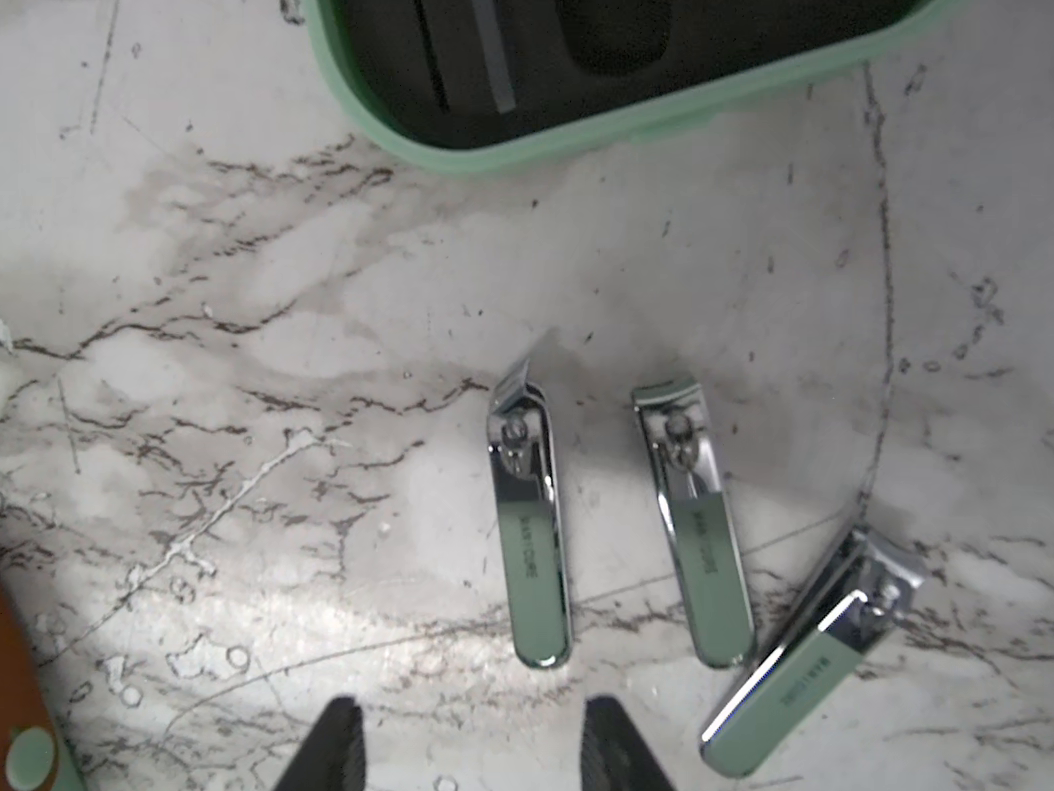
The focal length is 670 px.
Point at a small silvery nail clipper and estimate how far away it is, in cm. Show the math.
Position in the image: (863, 590)
Opposite edges: (731, 776), (895, 546)
Span in pixels = √((895 − 731)² + (776 − 546)²) = 282 px
Physical span ≈ 5.6 cm
Distance from the camera = focal length × physical span / span in pixels = 670 × 5.6 / 282 = 13.3 cm
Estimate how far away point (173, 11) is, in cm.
13.1
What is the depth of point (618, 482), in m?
0.135
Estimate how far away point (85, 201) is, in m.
0.139
